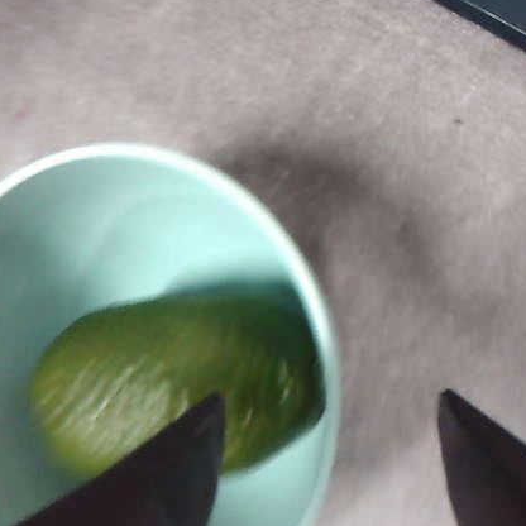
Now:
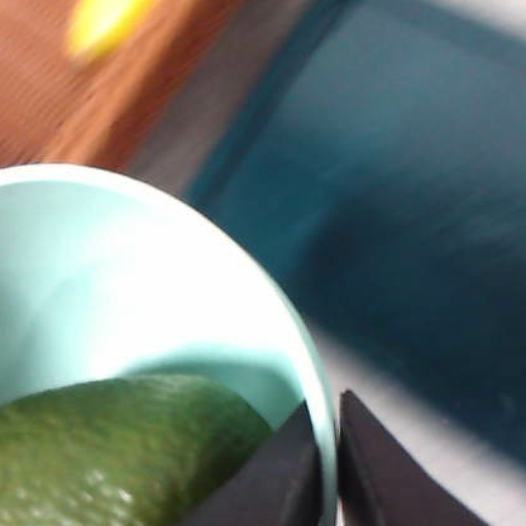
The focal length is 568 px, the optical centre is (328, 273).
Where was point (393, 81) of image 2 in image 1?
out of view
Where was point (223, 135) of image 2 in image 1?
out of view
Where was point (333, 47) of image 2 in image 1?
out of view
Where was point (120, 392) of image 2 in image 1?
moved
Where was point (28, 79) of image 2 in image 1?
out of view
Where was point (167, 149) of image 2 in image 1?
out of view
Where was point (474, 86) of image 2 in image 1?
out of view
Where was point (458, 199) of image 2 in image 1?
out of view
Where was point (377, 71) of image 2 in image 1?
out of view
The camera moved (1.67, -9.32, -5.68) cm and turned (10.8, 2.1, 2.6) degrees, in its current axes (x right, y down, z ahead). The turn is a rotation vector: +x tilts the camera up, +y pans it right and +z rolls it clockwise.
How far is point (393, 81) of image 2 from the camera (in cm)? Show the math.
Same point in image 1: out of view, so can't triangulate
Depth ≈ 26.6 cm
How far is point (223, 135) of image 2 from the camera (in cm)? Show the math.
Same point in image 1: out of view, so can't triangulate
Depth ≈ 28.2 cm
